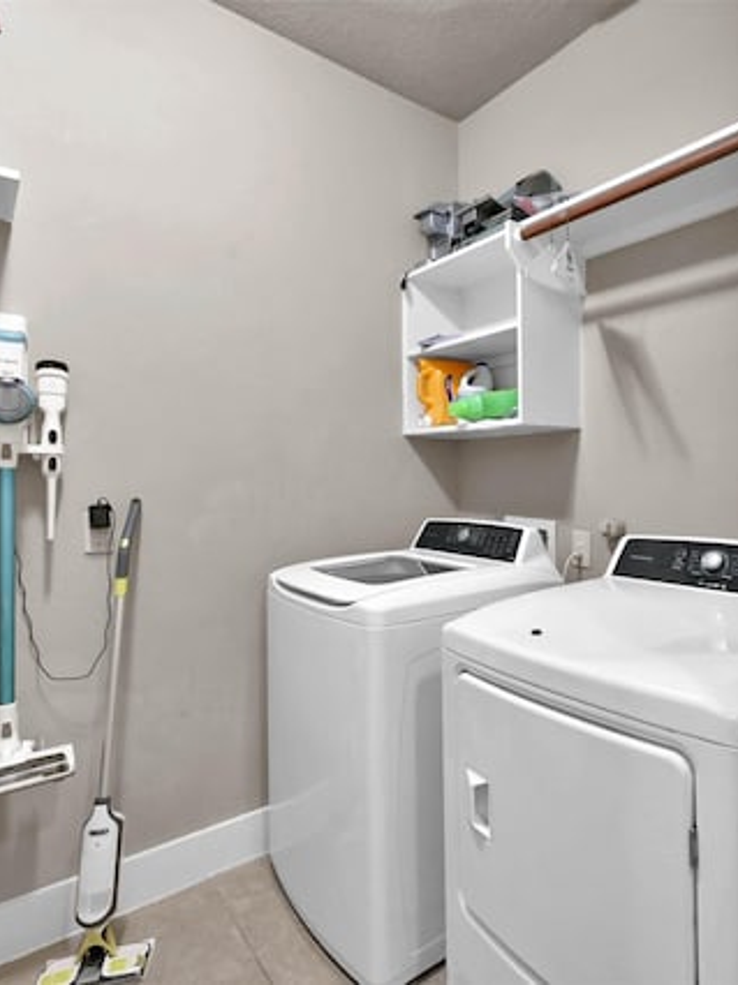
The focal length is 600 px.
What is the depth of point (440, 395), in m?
2.23
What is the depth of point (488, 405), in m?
1.97
